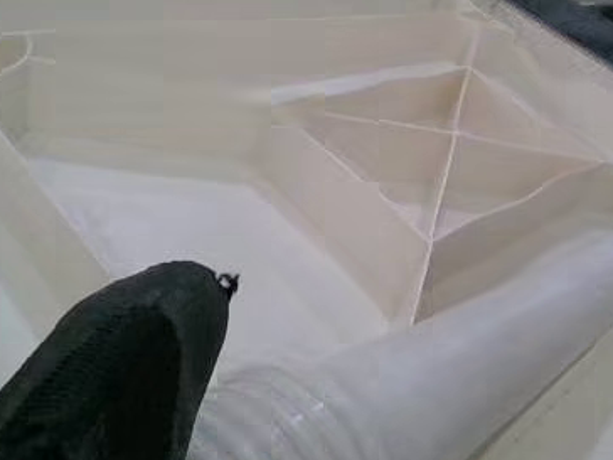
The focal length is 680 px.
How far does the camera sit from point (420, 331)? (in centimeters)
Around 16.6cm.
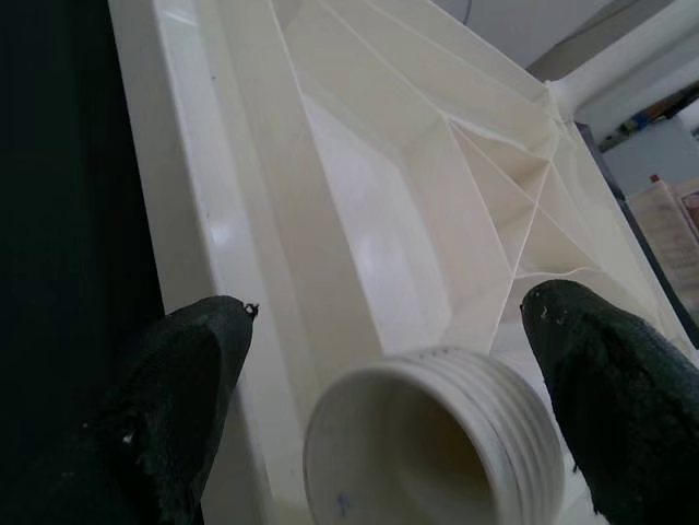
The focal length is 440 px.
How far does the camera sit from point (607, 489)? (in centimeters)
Around 6.6cm.
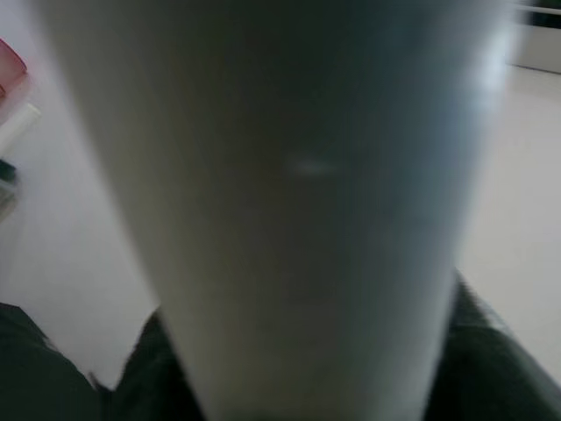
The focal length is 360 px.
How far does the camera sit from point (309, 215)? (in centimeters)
Around 7.3cm.
